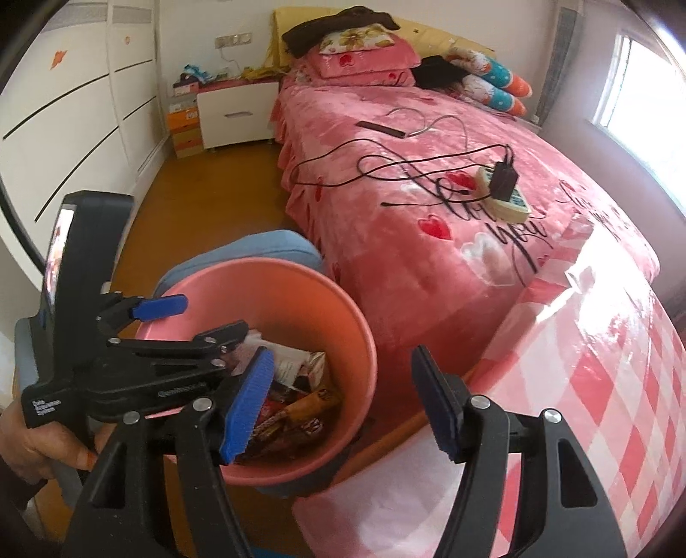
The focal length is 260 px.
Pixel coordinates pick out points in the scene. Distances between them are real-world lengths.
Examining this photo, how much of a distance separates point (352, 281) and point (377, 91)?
1229 mm

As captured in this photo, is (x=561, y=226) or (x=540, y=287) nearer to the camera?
(x=540, y=287)

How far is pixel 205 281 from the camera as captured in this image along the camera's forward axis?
0.239 m

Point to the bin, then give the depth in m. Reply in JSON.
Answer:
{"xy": [359, 334], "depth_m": 0.227}

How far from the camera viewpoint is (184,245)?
940 mm

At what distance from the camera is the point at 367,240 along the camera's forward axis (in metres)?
0.381

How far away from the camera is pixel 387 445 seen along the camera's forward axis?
0.109 metres

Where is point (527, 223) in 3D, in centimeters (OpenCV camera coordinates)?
(37.1, -12.4, 44.0)

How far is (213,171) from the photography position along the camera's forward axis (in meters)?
1.296

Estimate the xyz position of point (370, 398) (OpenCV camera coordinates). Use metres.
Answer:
(0.019, 0.087, 0.188)

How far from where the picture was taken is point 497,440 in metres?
0.055

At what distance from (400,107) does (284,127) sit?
0.527 meters

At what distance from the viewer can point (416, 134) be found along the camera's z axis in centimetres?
67.7

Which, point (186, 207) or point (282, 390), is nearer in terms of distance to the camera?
point (282, 390)

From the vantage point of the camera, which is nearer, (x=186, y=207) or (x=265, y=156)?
(x=186, y=207)

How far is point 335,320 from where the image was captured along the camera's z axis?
10.05 inches

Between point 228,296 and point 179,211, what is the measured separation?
3.642 feet

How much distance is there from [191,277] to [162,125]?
1.921m
